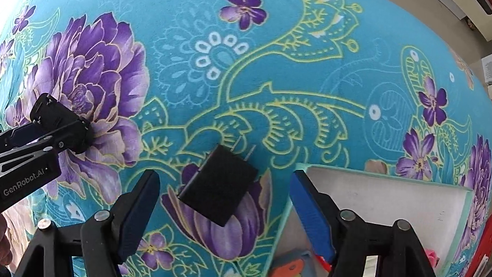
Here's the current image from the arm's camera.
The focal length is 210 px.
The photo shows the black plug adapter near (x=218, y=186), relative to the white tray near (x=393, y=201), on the left.
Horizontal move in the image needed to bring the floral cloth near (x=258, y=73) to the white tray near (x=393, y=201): right.
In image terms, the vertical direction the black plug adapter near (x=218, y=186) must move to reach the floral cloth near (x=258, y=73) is up.
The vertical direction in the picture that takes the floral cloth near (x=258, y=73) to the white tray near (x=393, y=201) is down.
